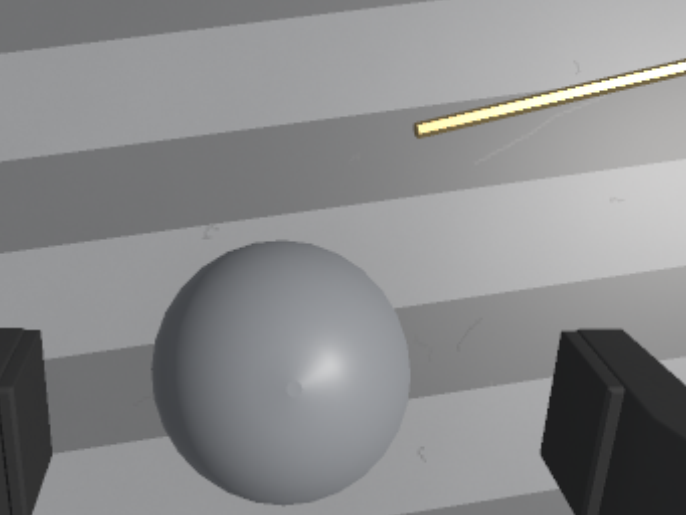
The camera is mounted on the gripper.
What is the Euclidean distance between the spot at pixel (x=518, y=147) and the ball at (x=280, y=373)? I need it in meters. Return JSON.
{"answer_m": 0.078}
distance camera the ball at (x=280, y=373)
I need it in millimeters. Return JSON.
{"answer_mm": 108}
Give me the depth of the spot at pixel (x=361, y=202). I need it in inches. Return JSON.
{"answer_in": 6.0}
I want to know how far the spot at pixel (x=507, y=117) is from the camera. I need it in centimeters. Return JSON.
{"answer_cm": 15.7}
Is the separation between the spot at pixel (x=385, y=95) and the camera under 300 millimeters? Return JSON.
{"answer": true}
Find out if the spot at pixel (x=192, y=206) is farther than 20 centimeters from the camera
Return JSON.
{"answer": false}
